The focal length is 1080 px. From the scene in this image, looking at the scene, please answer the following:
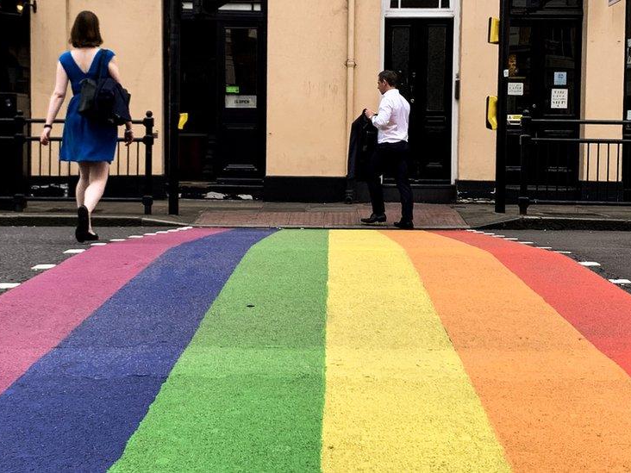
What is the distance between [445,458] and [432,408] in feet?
1.91

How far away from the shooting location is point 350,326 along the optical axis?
5.74 metres

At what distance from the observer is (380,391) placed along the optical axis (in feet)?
14.9

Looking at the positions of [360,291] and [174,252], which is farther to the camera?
[174,252]

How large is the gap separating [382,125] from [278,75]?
441cm

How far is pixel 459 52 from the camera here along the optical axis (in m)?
16.0

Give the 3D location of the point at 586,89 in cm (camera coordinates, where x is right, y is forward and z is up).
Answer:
(394, 1570, 214)

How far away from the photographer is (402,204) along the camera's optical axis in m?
12.0

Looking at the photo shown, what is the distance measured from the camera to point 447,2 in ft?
53.3

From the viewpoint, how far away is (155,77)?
16117mm

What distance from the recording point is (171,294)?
648cm

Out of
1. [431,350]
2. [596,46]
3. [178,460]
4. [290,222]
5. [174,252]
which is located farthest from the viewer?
[596,46]

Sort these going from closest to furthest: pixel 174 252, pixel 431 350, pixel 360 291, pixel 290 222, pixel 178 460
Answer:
pixel 178 460 < pixel 431 350 < pixel 360 291 < pixel 174 252 < pixel 290 222

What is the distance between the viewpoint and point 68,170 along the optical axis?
43.6 feet

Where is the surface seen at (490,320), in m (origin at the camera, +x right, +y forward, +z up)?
(0.96, 5.93, -0.46)

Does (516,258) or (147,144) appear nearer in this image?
(516,258)

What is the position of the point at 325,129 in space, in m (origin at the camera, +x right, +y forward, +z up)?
(0.15, 16.19, 1.60)

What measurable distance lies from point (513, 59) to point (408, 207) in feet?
16.6

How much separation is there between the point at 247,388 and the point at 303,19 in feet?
40.0

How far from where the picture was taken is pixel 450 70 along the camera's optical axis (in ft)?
53.2

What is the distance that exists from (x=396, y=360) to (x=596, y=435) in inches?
50.1

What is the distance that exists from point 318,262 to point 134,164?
839 centimetres

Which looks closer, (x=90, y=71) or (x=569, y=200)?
(x=90, y=71)
